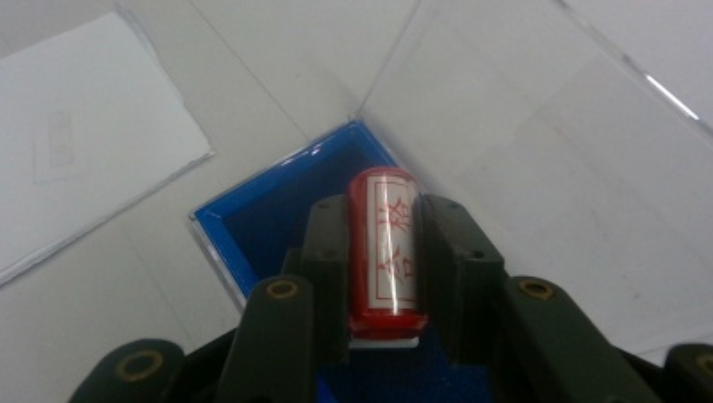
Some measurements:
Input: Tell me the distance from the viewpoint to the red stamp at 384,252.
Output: I'd say 3.5 inches.
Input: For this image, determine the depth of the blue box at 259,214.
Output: Maybe 6.2 inches.
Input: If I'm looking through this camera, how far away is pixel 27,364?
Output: About 5.6 inches.
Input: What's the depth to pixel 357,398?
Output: Depth: 5.3 inches.
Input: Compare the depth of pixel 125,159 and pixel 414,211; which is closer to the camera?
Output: Pixel 414,211, I think.
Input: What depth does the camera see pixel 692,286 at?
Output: Depth: 7.0 inches.
